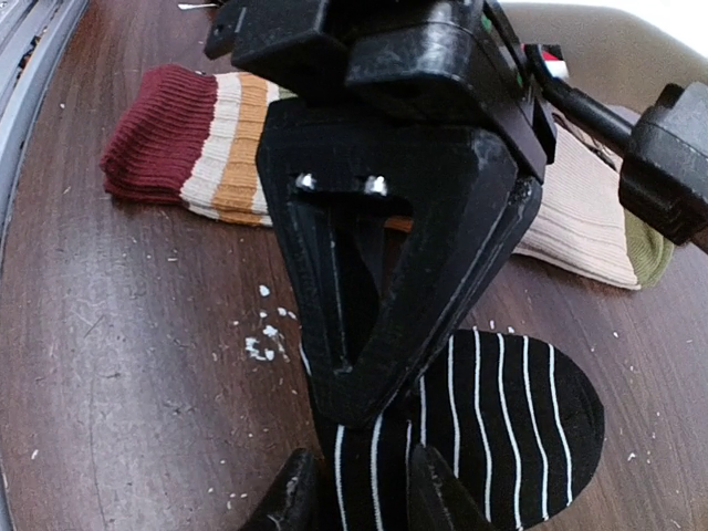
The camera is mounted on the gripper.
(1) Compute the distance from the fingertips to the banded sock near (510,412).
a: 0.063 metres
b: 0.030 metres
Solution: a
